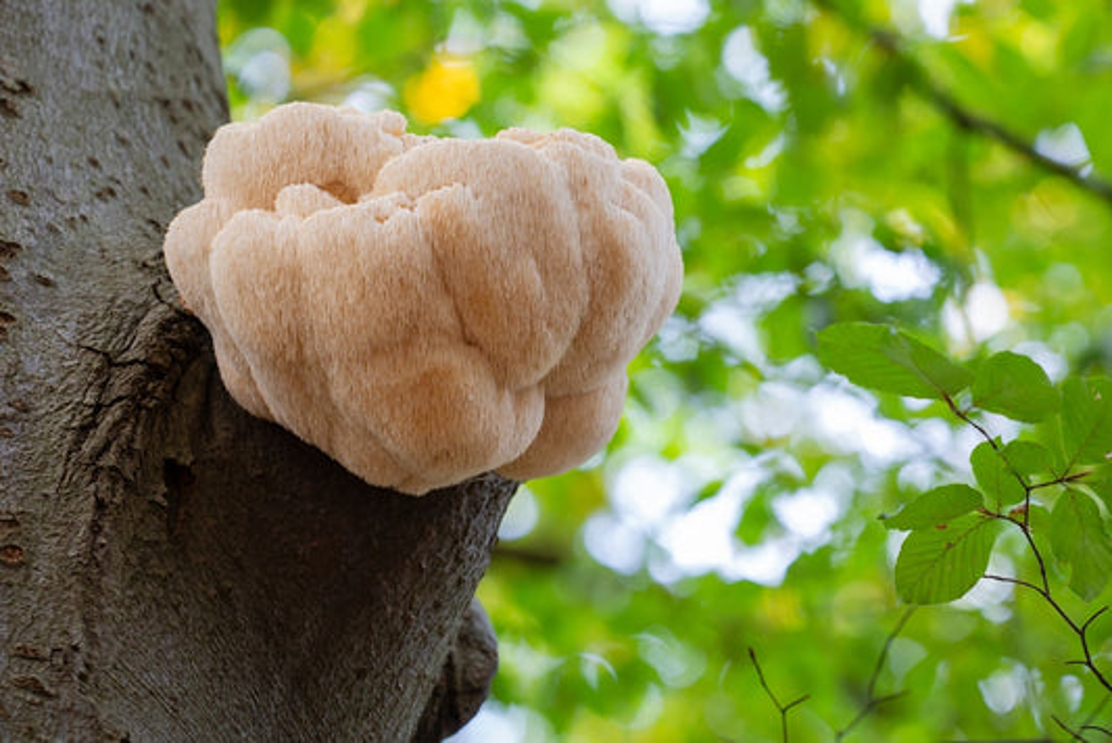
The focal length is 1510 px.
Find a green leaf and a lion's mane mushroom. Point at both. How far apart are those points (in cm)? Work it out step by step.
Green leaf: at (889, 362), depth ≈ 71.0 cm
Lion's mane mushroom: at (428, 289), depth ≈ 62.9 cm
Offset across the image ≈ 21.2 cm
Depth offset = 71.0 - 62.9 = 8.1 cm
Distance = √(offset across the image² + depth offset²) = √(21.2² + 8.1²) = 22.7 cm
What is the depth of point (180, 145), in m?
0.925
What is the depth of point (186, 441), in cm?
70.2
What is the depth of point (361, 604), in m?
0.715
